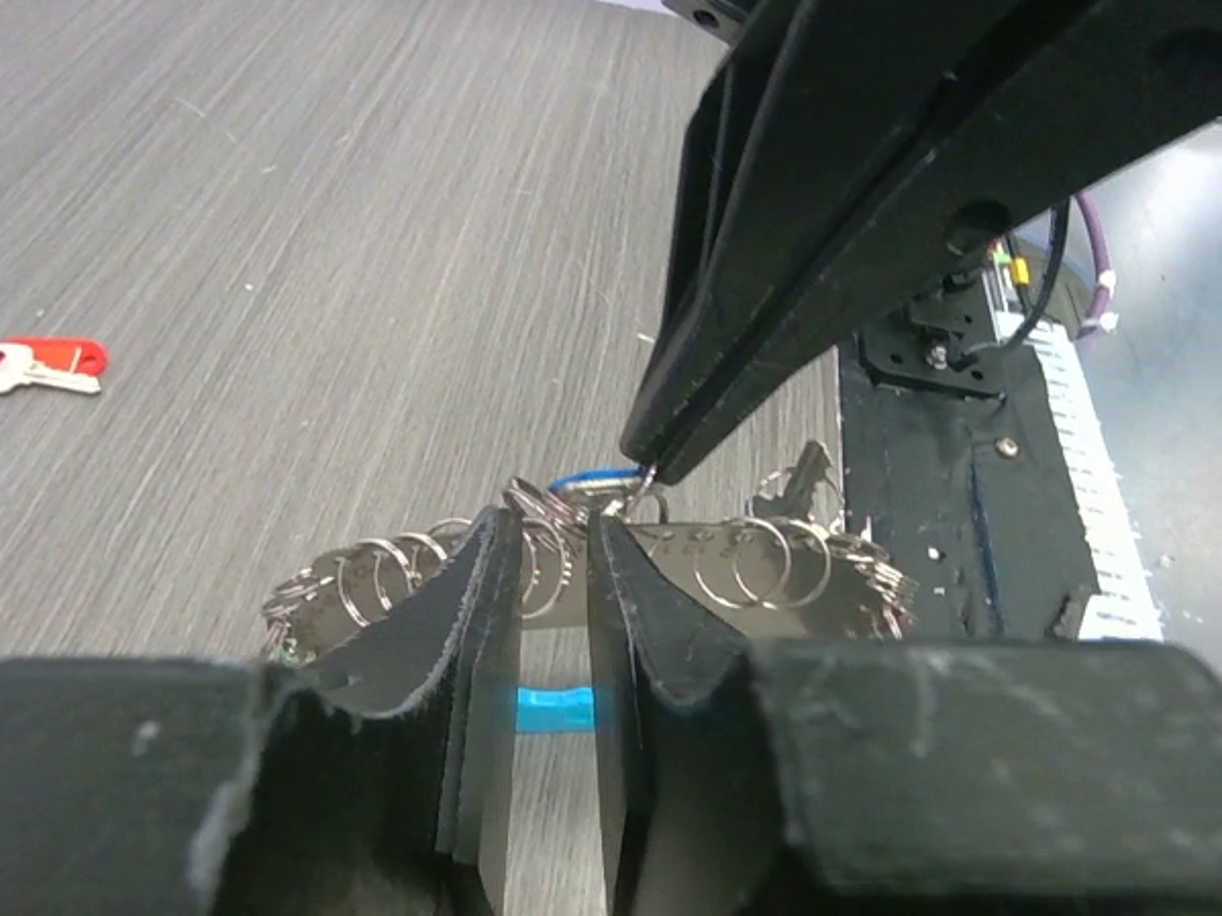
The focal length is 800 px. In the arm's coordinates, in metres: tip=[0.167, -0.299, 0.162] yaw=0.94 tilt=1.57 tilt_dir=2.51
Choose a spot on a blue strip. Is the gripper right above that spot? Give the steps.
Blue strip: pixel (566, 710)
Spot straight below the gripper: (542, 629)
Gap right in the picture ≈ 0.012 m
Gap up in the picture ≈ 0.015 m (measured parallel to the ground, though from here the point appears below the landing spot)
Picture right, in the arm's axes = (cos(yaw), sin(yaw)) = (cos(0.94), sin(0.94)) = (0.590, 0.808)
Picture up, in the arm's axes = (-sin(yaw), cos(yaw)) = (-0.808, 0.590)
Move = gap right × picture right + gap up × picture up = 0.012 × (0.590, 0.808) + 0.015 × (-0.808, 0.590) = (-0.005, 0.019) m
Target = tip + move = (0.167, -0.299) + (-0.005, 0.019) = (0.162, -0.280) m
Length of the move = √((-0.005)² + 0.019²) = 0.01965 m
Lined up (within 0.02 m)? 0.01965 < 0.02, so yes
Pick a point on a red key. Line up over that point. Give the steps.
Red key: pixel (60, 353)
Spot straight below the gripper: (542, 629)
Gap right in the picture ≈ -0.206 m
Gap up in the picture ≈ 0.164 m
Picture right, in the arm's axes = (cos(yaw), sin(yaw)) = (cos(0.94), sin(0.94)) = (0.590, 0.808)
Picture up, in the arm's axes = (-sin(yaw), cos(yaw)) = (-0.808, 0.590)
Move = gap right × picture right + gap up × picture up = -0.206 × (0.590, 0.808) + 0.164 × (-0.808, 0.590) = (-0.254, -0.070) m
Target = tip + move = (0.167, -0.299) + (-0.254, -0.070) = (-0.087, -0.369) m
Length of the move = √((-0.254)² + (-0.070)²) = 0.263 m
Lined up to begin with (within 0.02 m)? 0.263 ≥ 0.02, so no
